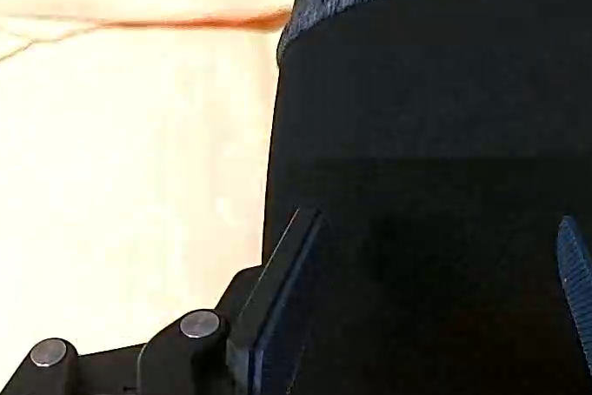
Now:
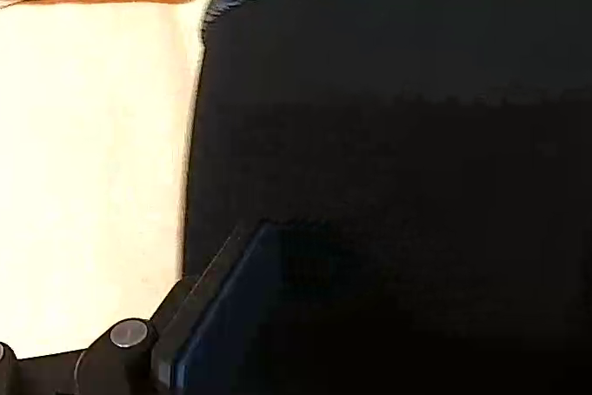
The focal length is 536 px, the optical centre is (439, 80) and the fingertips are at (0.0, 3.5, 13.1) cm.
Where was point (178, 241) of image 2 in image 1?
[260, 246]
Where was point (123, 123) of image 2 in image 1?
[209, 137]
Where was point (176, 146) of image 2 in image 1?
[262, 161]
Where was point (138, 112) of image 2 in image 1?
[221, 128]
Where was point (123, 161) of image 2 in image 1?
[207, 172]
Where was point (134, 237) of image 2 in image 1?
[217, 243]
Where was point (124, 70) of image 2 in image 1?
[209, 89]
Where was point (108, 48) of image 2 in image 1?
[195, 68]
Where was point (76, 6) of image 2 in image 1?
[168, 30]
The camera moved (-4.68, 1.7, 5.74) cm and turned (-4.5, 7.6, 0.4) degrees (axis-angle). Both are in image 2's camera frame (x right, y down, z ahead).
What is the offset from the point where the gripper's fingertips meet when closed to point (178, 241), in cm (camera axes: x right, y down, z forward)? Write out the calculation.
In image 1: (260, 246)
Lens distortion: too large to triangulate
Estimated depth ≈ 15.9 cm
Right of the camera ≈ -8.8 cm
Down from the camera ≈ 5.4 cm
From the fingertips = (right, down, depth) − fingertips = (-8.8, 5.4, 15.9) − (0.0, 3.5, 13.1) = (-8.8, 1.9, 2.8) cm
If I closed now, would that point be between the fingertips? no
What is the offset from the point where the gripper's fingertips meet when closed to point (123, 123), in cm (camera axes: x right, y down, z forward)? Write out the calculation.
In image 1: (209, 137)
Lens distortion: too large to triangulate
Estimated depth ≈ 19.5 cm
Right of the camera ≈ -13.2 cm
Down from the camera ≈ 1.8 cm
From the fingertips = (right, down, depth) − fingertips = (-13.2, 1.8, 19.5) − (0.0, 3.5, 13.1) = (-13.2, -1.7, 6.4) cm
If I closed now, would that point be between the fingertips? no
